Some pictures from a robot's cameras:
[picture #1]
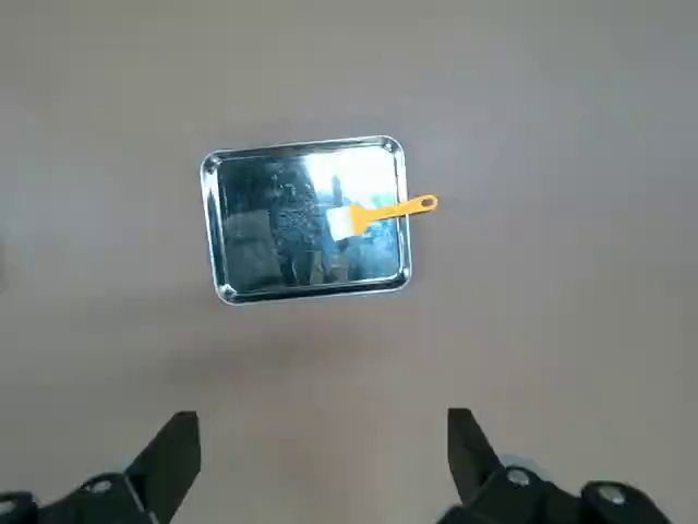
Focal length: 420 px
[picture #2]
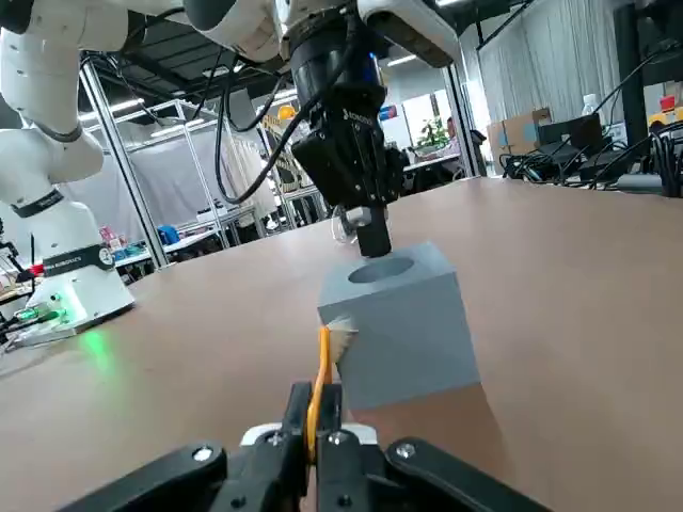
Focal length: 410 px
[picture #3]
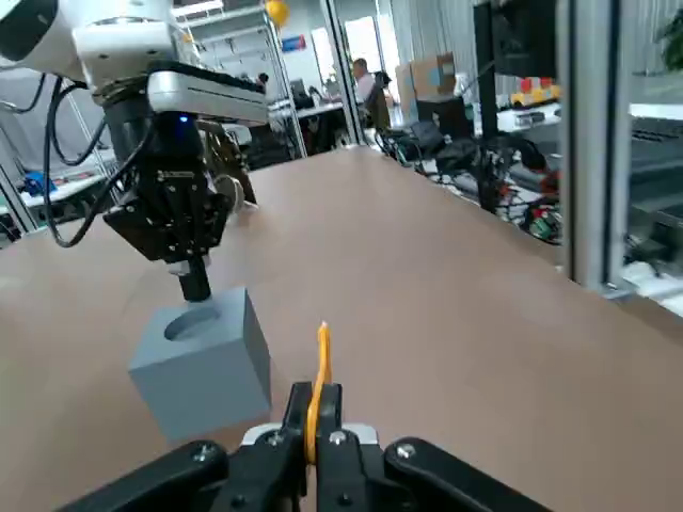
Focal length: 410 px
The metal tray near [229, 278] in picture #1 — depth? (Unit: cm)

57.8

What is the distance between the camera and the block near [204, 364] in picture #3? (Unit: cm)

31.3

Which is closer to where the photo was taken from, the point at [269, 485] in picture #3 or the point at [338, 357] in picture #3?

point at [269, 485] in picture #3

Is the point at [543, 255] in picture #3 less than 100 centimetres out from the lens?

Yes

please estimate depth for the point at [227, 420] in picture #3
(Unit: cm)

34.0

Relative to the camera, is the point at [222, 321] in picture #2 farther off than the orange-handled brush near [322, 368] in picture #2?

Yes

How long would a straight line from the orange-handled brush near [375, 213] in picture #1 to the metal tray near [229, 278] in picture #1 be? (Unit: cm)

21.8

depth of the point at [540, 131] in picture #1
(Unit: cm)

56.7

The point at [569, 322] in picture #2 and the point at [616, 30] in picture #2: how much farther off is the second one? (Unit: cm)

61.8

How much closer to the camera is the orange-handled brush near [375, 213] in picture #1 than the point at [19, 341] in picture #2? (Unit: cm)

23.7

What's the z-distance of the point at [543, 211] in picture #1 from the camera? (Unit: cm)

58.0

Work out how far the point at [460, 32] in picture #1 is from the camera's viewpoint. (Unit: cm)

55.1

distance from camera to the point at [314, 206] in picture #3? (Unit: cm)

87.3

